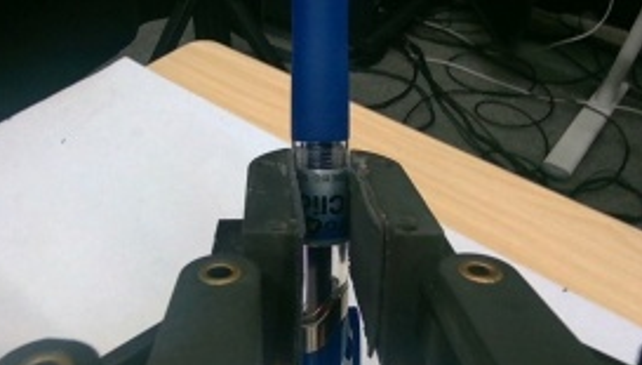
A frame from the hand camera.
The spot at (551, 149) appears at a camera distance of 1.37 m.
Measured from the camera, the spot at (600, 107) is 1.45 m away.
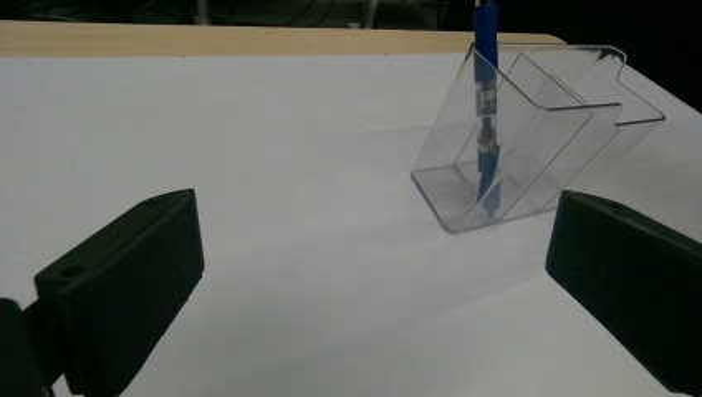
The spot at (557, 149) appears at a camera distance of 0.20 m.
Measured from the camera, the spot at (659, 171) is 0.35 m away.
